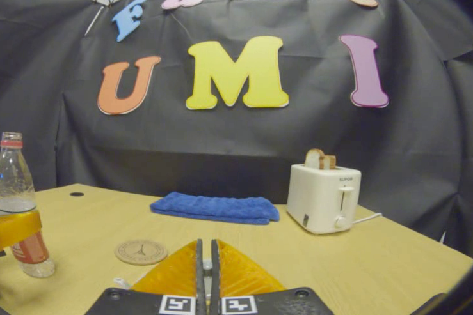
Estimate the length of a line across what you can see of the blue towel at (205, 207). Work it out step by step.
Real size ~ 36.9 cm
Edge pixels: (151, 204), (277, 212)
Apparent size = sqrt((277 - 151)**2 + (212 - 204)**2) = 126 px
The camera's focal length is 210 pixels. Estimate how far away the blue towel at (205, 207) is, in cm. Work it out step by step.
Distance = focal length * real size / apparent size = 210 * 36.9 / 126 = 61.5 cm
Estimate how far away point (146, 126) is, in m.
0.81
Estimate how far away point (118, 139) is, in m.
0.84
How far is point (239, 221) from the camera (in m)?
0.53
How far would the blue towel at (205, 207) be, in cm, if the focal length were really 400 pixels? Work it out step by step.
Distance = focal length * real size / apparent size = 400 * 36.9 / 126 = 117.1 cm
